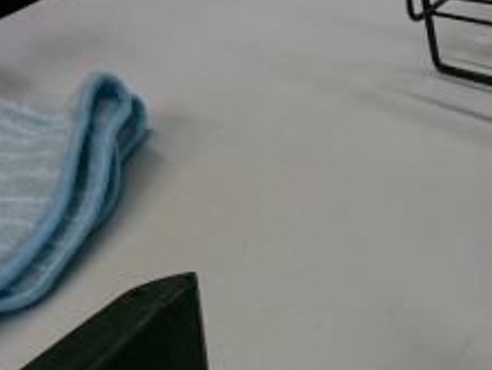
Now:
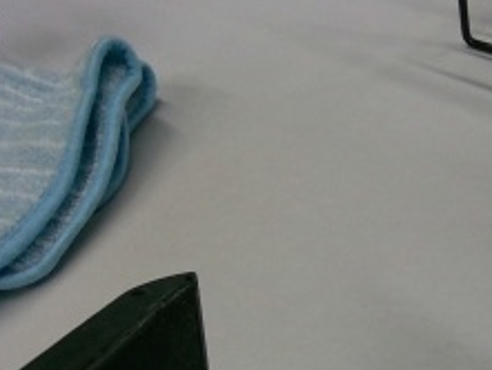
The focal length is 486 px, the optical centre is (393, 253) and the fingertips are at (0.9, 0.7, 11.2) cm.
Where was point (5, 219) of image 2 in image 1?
[2, 245]
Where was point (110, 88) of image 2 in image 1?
[102, 120]
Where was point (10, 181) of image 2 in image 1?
[7, 210]
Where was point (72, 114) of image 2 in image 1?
[66, 145]
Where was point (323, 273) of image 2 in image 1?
[303, 285]
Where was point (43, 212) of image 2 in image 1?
[39, 237]
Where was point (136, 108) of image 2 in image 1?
[127, 139]
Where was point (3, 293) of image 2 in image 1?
[0, 315]
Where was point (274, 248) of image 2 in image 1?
[258, 264]
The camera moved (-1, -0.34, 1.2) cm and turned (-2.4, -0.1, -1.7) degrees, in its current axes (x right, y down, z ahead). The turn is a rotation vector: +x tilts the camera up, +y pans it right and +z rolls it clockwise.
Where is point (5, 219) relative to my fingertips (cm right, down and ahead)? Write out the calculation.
In image 1: (2, 245)
Lens distortion: small
With the camera's turn undone = (2, 245) rotated by (2.4, 0.1, 1.7) degrees = (3, 213)
Parallax in y = 213 - 219 = -6 px, too small to triangulate
Depth ≈ 20.0 cm
Right of the camera ≈ -16.2 cm
Down from the camera ≈ -1.4 cm
From the fingertips = (right, down, depth) - fingertips = (-16.2, -1.4, 20.0) - (0.9, 0.7, 11.2) = (-17.1, -2.1, 8.8) cm
Between the fingers? no
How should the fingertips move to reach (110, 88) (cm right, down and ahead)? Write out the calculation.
In image 1: (102, 120)
Lens distortion: small
With the camera's turn undone = (102, 120) rotated by (2.4, 0.1, 1.7) degrees = (104, 89)
Parallax in x = 104 - 110 = -6 px, too small to triangulate
Depth ≈ 22.9 cm
Right of the camera ≈ -13.5 cm
Down from the camera ≈ -7.9 cm
From the fingertips = (right, down, depth) - fingertips = (-13.5, -7.9, 22.9) - (0.9, 0.7, 11.2) = (-14.4, -8.6, 11.7) cm
Between the fingers? no
